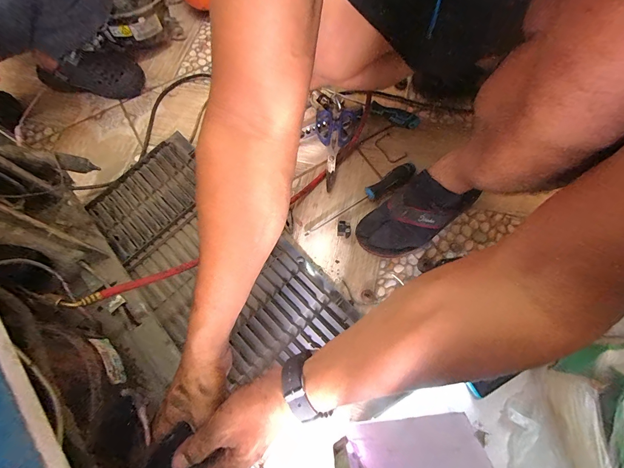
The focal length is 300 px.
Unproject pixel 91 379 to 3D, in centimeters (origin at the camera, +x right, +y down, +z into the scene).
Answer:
(-21.7, 14.4, 29.7)

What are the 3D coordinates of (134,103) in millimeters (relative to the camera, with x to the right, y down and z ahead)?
(-423, -310, 718)

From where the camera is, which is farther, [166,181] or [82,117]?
[82,117]

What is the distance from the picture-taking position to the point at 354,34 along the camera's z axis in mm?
443

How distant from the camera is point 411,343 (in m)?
0.241

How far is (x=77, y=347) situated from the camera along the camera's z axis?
0.305m

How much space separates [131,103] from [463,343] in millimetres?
836

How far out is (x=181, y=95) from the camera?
712 mm

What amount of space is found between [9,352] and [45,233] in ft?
0.800

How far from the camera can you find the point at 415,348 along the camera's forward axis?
23.9 cm

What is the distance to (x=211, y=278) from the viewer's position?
1.023ft

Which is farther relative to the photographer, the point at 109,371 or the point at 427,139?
the point at 427,139

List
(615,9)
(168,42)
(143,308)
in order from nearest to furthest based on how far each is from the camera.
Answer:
(615,9) < (143,308) < (168,42)

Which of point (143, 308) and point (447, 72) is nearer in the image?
point (143, 308)

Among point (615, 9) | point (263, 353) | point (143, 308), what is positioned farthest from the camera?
point (263, 353)

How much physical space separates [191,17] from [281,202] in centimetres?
77.0

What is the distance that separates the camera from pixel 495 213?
591mm

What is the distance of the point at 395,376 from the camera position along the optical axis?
24.9cm

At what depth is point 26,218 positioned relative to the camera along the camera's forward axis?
0.346 m

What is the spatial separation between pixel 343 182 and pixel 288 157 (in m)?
0.329

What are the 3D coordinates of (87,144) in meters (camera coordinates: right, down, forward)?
(-0.508, -0.203, 0.682)

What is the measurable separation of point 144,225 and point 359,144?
0.463 m

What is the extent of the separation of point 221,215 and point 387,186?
0.386 meters
